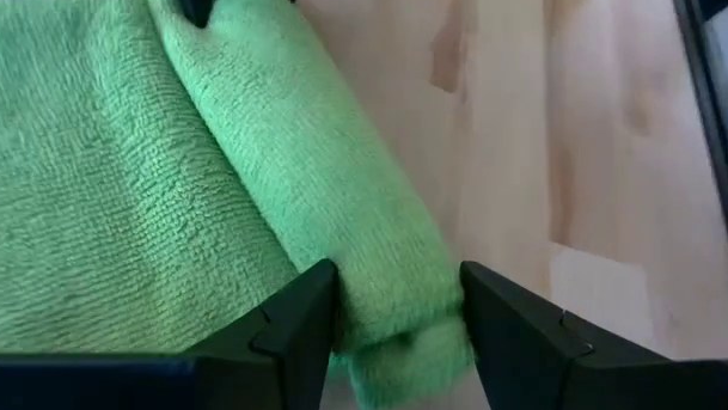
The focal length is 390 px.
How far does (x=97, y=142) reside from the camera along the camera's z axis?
0.123m

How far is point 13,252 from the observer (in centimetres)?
10.9

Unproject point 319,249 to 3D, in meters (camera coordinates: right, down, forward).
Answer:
(-0.012, 0.012, 0.106)

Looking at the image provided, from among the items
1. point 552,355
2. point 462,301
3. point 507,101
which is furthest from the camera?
point 507,101

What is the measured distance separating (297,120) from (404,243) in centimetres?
5.0

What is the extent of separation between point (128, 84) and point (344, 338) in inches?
4.22

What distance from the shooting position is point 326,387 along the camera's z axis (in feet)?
0.370

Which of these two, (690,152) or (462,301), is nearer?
(462,301)

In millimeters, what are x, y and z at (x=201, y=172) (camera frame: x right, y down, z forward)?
(-51, -10, 121)

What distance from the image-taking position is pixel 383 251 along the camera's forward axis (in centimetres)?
10.0

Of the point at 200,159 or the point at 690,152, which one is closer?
the point at 200,159

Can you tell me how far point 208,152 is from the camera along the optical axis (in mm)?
124

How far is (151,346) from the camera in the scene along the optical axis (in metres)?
0.106

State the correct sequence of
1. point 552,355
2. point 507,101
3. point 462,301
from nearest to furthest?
1. point 552,355
2. point 462,301
3. point 507,101

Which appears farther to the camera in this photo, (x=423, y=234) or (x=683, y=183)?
(x=683, y=183)

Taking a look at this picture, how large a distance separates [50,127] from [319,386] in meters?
0.116

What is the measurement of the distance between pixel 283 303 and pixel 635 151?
0.187m

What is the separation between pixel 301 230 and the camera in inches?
4.27

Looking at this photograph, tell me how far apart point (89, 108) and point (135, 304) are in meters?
0.066

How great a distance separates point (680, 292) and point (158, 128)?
211 millimetres

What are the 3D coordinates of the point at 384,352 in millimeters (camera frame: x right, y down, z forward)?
(5, 37, 97)

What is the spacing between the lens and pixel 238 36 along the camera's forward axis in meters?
0.129

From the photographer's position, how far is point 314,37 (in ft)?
0.454
